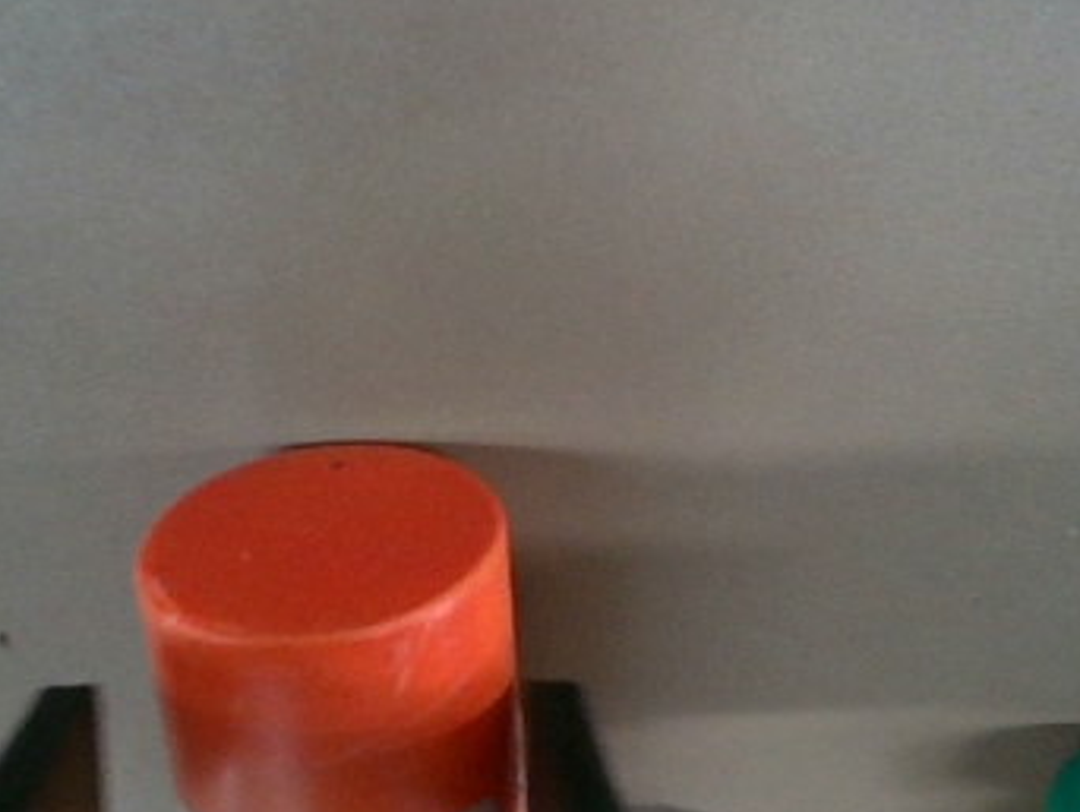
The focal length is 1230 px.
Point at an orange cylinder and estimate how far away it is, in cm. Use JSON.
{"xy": [326, 586], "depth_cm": 14.1}
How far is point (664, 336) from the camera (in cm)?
15.8
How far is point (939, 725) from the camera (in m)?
0.170
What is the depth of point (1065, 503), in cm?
15.6
